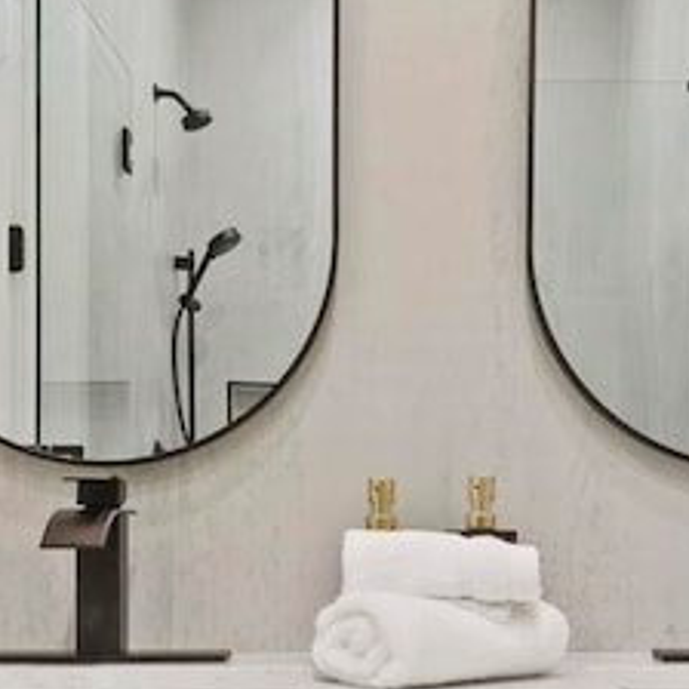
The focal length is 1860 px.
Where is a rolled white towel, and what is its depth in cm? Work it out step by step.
Pixel: (435, 641)
Edge pixels: (312, 641), (570, 635)
Apparent size = sqrt((570 - 312)^2 + (641 - 635)^2) = 258 px
Physical size ≈ 22.6 cm
Depth = focal length * physical size / apparent size = 1860 * 22.6 / 258 = 162.9 cm
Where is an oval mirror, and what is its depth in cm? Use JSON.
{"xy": [106, 4], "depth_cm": 188.6}
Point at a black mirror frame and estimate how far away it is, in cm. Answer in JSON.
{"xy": [339, 32], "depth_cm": 190.7}
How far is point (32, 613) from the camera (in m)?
1.88
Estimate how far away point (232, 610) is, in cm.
188.8
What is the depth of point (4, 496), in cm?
187.9
